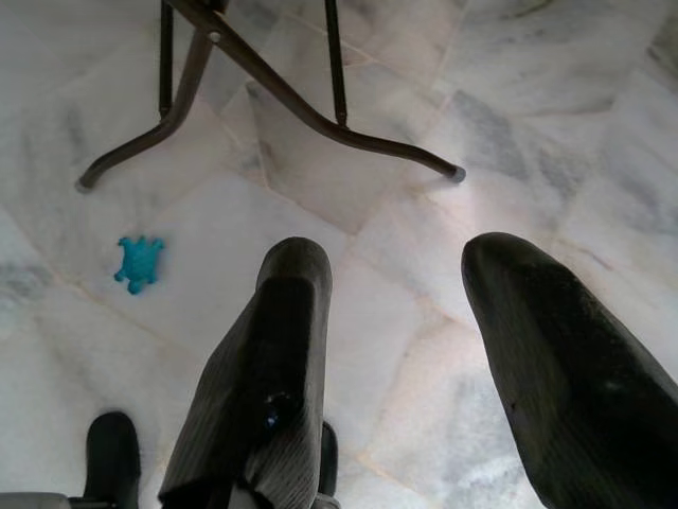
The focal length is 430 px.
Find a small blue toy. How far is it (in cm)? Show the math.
Pixel: (140, 260)
Edge pixels: (135, 294), (141, 236)
Apparent size = sqrt((141 - 135)^2 + (294 - 236)^2) = 58 px
Physical size ≈ 9.2 cm
Distance from the camera = focal length * physical size / apparent size = 430 * 9.2 / 58 = 68.2 cm
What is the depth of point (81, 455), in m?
0.619
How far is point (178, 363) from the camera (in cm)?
64.4
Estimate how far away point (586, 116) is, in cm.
79.9
